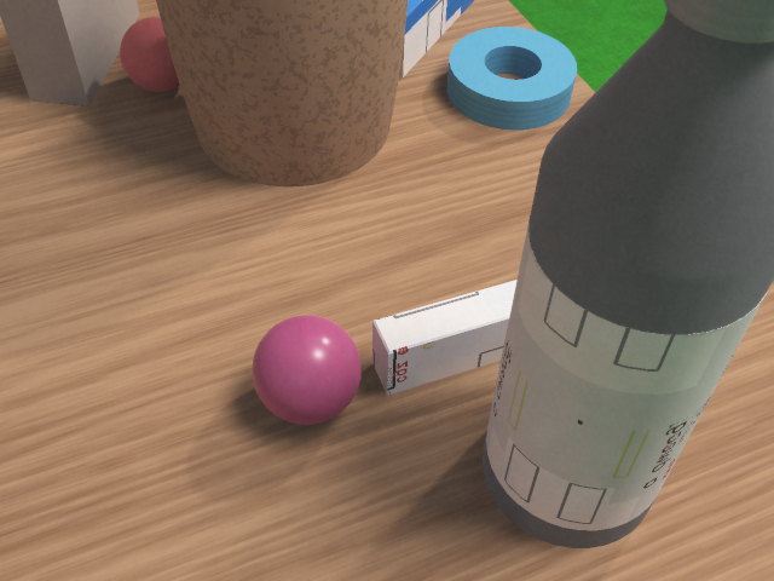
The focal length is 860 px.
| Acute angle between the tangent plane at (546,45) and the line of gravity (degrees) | 90 |
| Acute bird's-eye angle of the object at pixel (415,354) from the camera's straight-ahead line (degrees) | 68 |
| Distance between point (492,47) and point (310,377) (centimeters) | 25.6 |
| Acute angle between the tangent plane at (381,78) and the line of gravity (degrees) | 5 |
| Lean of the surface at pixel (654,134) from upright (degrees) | 26 |
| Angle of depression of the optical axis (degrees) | 49 |
